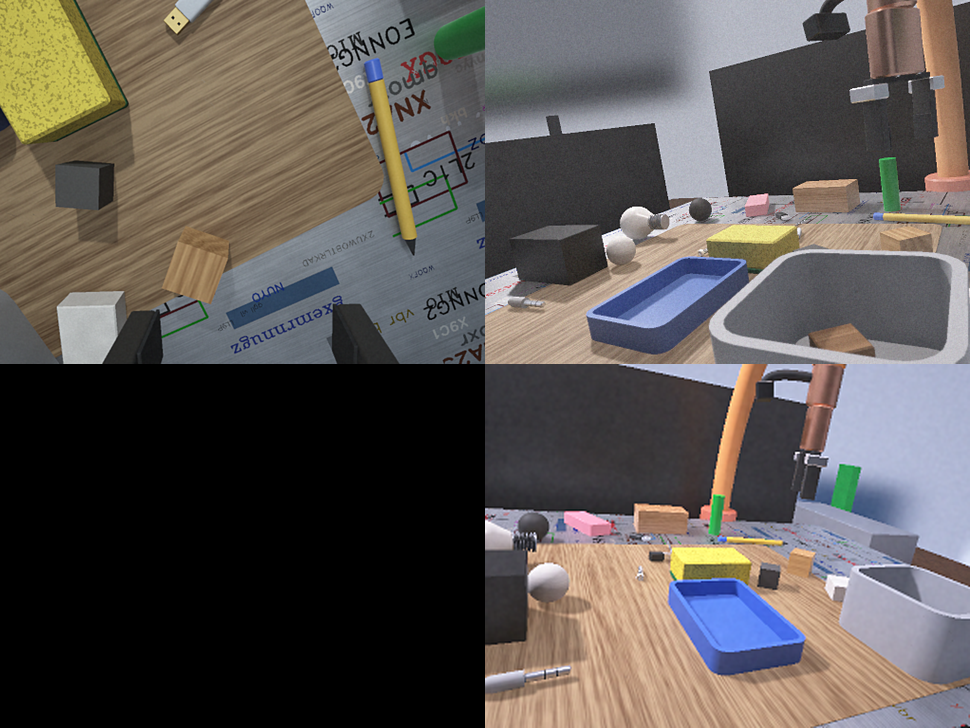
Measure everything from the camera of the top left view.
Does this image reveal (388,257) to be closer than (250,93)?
No

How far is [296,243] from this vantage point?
258 mm

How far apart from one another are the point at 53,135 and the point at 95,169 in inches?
1.30

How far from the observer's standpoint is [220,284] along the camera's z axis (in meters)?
0.26

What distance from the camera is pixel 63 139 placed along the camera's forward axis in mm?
242

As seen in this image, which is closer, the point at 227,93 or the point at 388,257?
the point at 227,93

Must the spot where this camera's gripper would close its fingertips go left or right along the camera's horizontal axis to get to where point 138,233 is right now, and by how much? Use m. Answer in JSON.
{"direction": "left", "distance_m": 0.078}

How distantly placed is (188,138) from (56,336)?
0.18 m

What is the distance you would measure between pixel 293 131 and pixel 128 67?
12.2 centimetres

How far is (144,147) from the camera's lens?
0.799 ft

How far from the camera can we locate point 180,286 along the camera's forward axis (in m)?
0.23

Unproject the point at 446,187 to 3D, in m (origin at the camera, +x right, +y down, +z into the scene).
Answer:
(0.150, 0.004, 0.253)

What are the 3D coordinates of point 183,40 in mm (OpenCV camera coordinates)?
(-40, -95, 232)

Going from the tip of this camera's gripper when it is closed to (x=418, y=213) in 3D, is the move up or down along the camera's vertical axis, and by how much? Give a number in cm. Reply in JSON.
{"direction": "up", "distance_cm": 3.6}

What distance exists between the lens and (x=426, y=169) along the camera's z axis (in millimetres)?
250

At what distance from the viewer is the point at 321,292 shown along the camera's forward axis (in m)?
0.27

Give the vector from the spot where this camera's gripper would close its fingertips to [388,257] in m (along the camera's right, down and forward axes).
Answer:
(0.109, -0.002, 0.123)

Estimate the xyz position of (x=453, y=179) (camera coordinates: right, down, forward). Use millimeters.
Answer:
(154, -1, 252)

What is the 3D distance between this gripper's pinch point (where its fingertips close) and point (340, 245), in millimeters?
140

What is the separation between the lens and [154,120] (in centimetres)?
24.0

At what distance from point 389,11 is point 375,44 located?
23 mm

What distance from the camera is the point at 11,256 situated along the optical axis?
25.5 centimetres

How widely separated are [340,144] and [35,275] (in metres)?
0.24

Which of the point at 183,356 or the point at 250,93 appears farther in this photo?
the point at 183,356

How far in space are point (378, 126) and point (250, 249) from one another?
0.414 feet
